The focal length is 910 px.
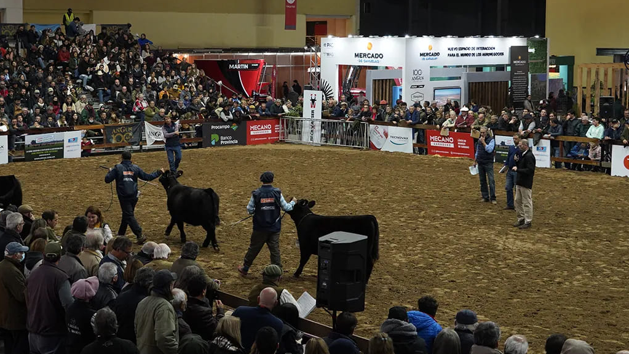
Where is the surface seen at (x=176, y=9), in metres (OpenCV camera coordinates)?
(-6.48, -7.84, 42.75)

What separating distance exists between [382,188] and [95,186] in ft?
22.2

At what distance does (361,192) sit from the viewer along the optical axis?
2093cm

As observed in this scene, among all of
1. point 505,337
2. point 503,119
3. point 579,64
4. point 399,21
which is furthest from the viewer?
point 399,21

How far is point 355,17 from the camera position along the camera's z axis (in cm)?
4977

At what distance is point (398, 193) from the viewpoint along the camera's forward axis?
20.9 m

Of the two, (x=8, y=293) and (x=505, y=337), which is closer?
(x=8, y=293)

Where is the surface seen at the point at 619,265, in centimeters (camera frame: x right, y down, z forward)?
(487, 140, 1447)

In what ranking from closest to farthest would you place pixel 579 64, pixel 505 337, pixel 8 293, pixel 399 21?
pixel 8 293, pixel 505 337, pixel 579 64, pixel 399 21

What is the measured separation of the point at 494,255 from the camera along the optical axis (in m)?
15.1

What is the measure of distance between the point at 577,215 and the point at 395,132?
10.3 metres

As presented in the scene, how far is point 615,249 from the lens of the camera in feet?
51.0

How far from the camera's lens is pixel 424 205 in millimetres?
19386

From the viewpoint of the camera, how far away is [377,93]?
33.7 metres

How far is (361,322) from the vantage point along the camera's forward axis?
37.6 feet

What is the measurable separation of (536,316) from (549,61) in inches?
1031

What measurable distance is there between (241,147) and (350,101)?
5.42 m

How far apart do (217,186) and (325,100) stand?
10.6 meters

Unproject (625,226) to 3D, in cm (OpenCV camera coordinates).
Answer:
(594, 95, 1733)

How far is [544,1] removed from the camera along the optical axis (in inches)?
1908

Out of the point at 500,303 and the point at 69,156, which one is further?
the point at 69,156

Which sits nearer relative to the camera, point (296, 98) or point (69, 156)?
point (69, 156)

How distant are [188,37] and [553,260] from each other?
31.1 m
